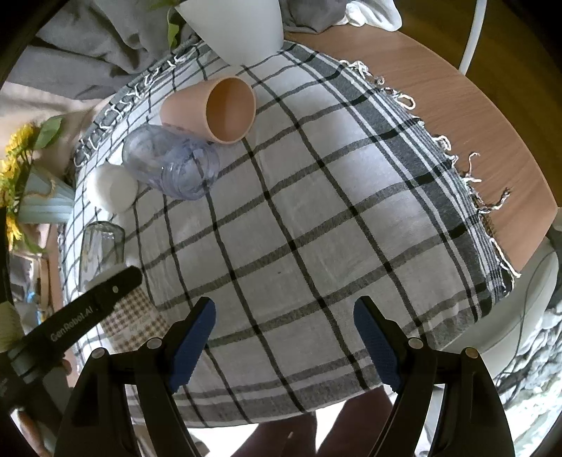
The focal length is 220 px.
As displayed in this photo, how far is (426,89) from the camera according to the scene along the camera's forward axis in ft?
0.577

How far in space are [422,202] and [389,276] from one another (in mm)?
71

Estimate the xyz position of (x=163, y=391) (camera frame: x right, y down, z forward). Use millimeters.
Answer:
(-38, 47, 48)

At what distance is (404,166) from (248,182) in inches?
5.83

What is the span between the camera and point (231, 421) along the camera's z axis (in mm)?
160

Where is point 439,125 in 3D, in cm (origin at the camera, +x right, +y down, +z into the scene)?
(17.1, -12.7, 16.5)

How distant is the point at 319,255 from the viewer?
172 millimetres

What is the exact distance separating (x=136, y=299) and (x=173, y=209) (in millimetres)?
121

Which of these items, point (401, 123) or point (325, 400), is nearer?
point (325, 400)

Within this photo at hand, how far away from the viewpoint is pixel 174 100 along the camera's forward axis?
0.180 meters

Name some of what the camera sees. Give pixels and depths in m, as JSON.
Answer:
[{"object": "cloth", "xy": [316, 228], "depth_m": 0.177}, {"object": "pink cup", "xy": [214, 109], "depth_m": 0.198}]

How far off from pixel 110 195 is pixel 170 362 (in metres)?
0.243

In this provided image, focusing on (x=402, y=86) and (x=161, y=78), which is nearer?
(x=402, y=86)

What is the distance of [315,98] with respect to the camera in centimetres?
20.1

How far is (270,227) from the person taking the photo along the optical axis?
0.187 m

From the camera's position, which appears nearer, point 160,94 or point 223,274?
point 223,274

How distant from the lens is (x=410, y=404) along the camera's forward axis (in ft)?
0.138

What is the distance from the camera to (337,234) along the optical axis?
0.562 ft
